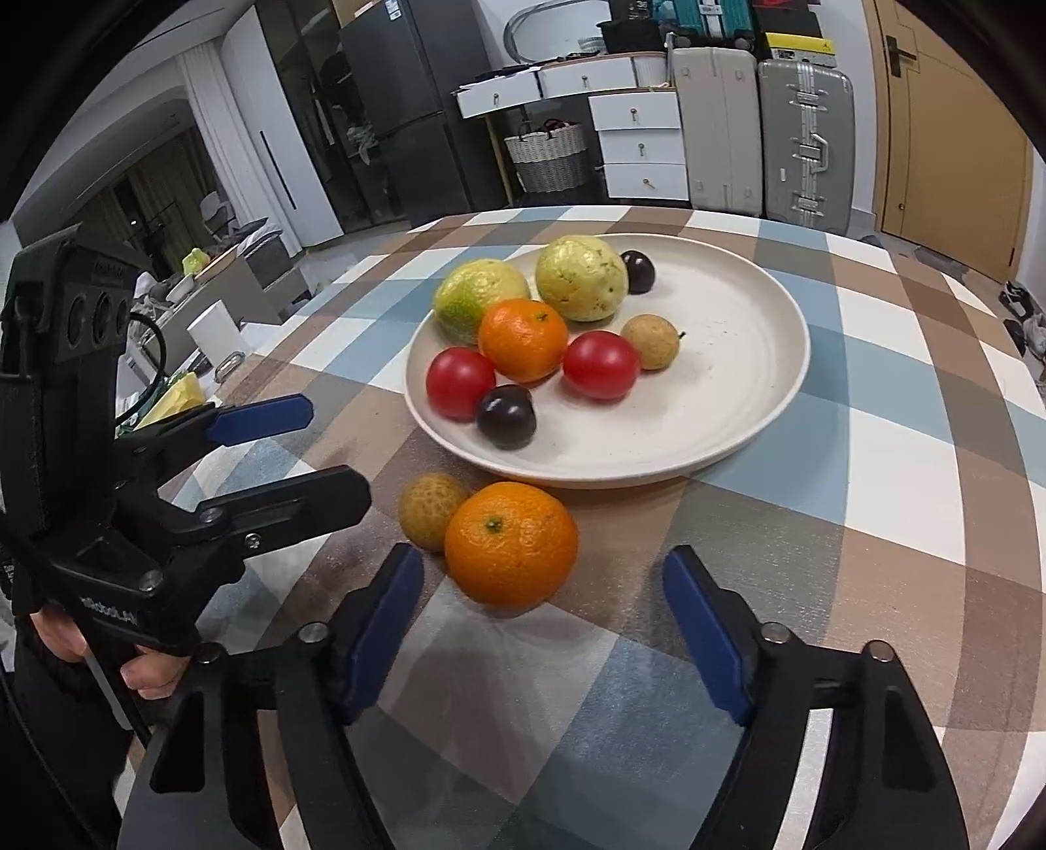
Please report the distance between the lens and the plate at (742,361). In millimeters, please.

It's roughly 181 millimetres from the lens.

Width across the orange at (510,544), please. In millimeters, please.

About 41 millimetres, judging by the image.

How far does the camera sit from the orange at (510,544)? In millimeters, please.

The depth is 116 millimetres.

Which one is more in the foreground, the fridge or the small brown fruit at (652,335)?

Pretty sure it's the small brown fruit.

